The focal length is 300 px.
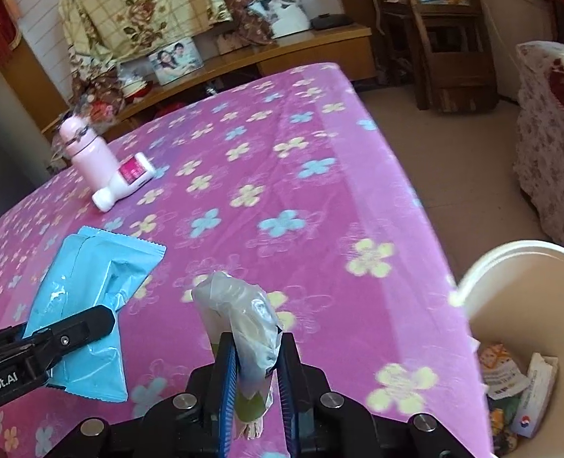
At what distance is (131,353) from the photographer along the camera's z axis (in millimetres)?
233

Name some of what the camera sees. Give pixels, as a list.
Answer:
- white bin (541, 359)

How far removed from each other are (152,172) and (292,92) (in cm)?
30.7

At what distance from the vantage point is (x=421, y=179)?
0.942m

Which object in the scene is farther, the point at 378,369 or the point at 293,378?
the point at 378,369

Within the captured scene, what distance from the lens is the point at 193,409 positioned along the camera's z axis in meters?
0.066

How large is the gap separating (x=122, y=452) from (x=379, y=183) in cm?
30.1

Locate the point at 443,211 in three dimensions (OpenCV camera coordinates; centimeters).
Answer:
(48.6, -6.4, 82.1)

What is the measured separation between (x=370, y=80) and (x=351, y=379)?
1722 millimetres

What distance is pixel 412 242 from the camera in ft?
0.773

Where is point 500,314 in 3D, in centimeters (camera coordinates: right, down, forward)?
(33.3, 11.3, 35.5)

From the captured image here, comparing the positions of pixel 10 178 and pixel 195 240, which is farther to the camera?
pixel 10 178

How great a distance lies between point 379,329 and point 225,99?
2.078ft

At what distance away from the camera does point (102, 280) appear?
167mm

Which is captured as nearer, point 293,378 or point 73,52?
point 293,378

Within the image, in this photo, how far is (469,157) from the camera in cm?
94.8

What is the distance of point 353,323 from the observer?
201 mm

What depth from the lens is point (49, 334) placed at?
0.376 ft
